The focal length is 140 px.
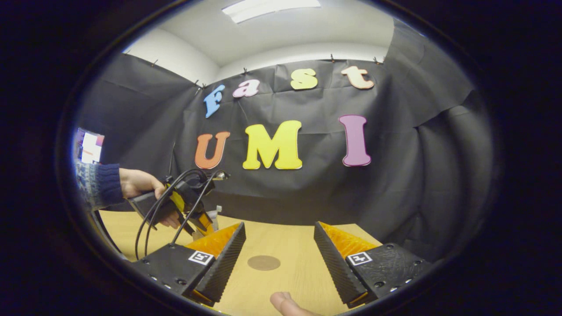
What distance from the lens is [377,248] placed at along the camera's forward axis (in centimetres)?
6.3

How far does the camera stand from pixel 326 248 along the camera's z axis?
0.10m

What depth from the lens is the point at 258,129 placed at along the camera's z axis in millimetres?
865

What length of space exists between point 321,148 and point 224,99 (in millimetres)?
940

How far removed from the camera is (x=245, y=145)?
0.88 meters

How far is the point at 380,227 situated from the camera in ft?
1.84

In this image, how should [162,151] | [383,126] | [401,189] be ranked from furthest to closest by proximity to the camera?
[162,151]
[383,126]
[401,189]

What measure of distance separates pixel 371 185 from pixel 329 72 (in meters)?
0.92

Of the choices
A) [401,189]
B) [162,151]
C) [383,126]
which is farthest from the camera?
[162,151]

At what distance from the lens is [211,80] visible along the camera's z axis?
1.60 metres

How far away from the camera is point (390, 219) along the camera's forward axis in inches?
21.47

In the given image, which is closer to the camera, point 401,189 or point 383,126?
point 401,189

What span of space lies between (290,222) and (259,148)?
0.53m

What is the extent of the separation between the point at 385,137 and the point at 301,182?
546mm

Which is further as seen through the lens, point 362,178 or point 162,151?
point 162,151

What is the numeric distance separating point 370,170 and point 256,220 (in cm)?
72.0

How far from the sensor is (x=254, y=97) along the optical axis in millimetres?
945

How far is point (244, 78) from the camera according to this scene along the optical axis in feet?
3.43

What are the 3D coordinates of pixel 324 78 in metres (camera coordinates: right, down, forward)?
(0.296, -0.672, 0.813)

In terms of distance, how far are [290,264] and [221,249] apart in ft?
1.22

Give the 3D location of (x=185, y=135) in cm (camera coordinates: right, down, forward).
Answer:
(-85.3, -26.3, 100.1)

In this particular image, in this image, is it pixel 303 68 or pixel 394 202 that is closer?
pixel 394 202

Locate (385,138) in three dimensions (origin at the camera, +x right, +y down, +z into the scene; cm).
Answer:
(55.6, -14.2, 61.1)
